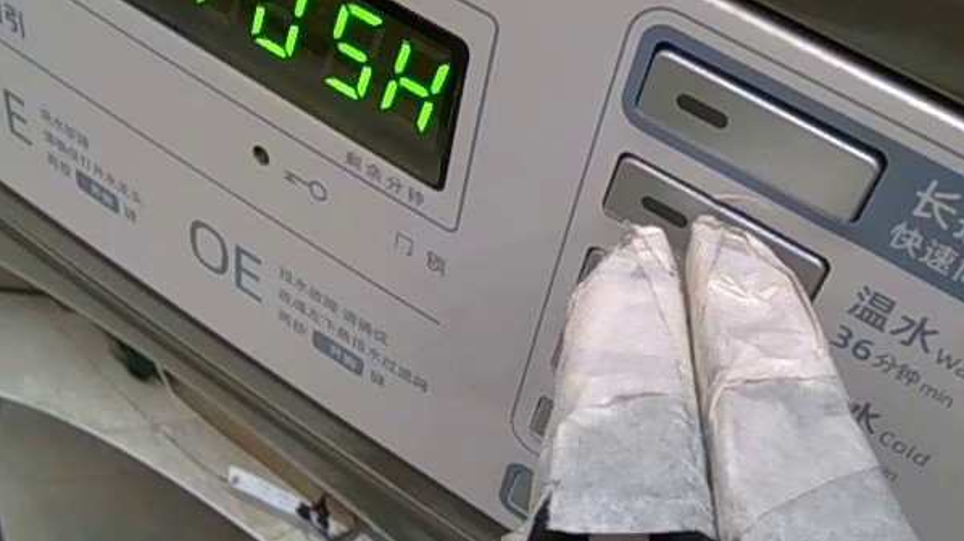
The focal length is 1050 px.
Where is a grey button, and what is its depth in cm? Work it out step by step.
Pixel: (710, 111)
Edges: (644, 80), (869, 193)
Size in pixels = sqrt((869 - 644)^2 + (193 - 80)^2) = 252 px
Actual size ≈ 2.8 cm
Depth = focal length * actual size / size in pixels = 1050 * 2.8 / 252 = 11.7 cm
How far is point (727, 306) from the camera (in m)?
0.11
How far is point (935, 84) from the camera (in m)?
0.10
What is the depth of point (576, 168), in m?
0.13
